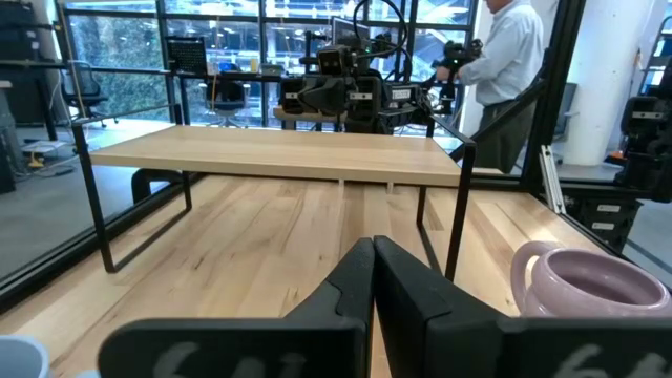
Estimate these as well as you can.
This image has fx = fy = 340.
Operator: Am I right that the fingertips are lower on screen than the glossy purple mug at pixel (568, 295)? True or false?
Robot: False.
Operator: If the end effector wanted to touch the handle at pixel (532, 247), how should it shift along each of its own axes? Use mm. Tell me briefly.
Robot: Go 176 mm right, 106 mm down and 194 mm forward.
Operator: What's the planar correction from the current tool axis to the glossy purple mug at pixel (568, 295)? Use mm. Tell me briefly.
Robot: Shift 148 mm right and 91 mm down.
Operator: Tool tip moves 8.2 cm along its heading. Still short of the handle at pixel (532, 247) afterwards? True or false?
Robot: True
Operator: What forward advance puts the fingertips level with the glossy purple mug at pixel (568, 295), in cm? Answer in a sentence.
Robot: The along-axis distance from the fingertips to the glossy purple mug at pixel (568, 295) works out to 9.9 cm.
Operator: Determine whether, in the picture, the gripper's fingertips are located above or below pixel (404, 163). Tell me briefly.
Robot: In the picture, the gripper's fingertips are below pixel (404, 163).
